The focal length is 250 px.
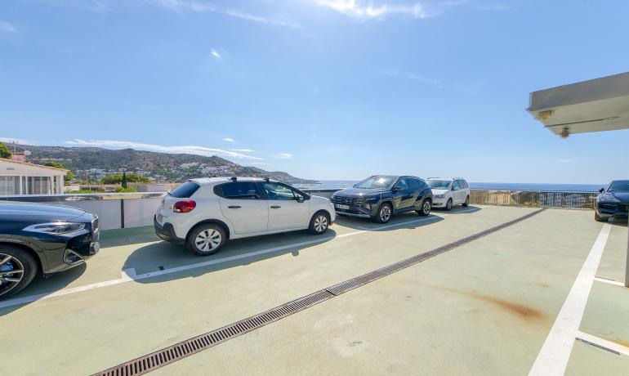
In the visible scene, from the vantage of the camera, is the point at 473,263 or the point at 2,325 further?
the point at 473,263

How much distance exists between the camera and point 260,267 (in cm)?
407

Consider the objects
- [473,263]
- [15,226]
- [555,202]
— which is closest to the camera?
[15,226]

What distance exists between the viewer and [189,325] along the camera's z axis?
2.51 metres

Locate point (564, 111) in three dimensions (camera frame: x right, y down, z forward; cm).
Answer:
(416, -127, 413)

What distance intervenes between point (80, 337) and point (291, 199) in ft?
13.0

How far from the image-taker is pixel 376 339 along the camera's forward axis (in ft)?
7.62

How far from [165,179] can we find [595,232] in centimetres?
2463

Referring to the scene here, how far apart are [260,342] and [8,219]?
10.8 feet

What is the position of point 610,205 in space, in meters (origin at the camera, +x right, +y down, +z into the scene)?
(9.82, 0.58, 8.26)

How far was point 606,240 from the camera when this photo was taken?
6195 mm

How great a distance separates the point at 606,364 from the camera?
2061 millimetres

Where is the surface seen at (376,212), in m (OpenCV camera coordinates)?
(1.90, 0.76, 7.56)

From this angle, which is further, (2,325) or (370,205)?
(370,205)

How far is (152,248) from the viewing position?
4938 millimetres

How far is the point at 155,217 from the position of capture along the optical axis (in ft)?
15.9

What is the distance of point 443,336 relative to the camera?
2387 millimetres

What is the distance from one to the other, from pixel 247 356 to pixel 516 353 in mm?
2329

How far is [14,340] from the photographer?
223cm

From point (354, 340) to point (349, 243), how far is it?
10.6ft

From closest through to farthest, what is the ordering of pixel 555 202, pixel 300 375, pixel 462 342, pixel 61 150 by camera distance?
pixel 300 375 < pixel 462 342 < pixel 555 202 < pixel 61 150

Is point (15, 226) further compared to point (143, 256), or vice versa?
point (143, 256)

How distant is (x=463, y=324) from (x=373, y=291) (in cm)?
104
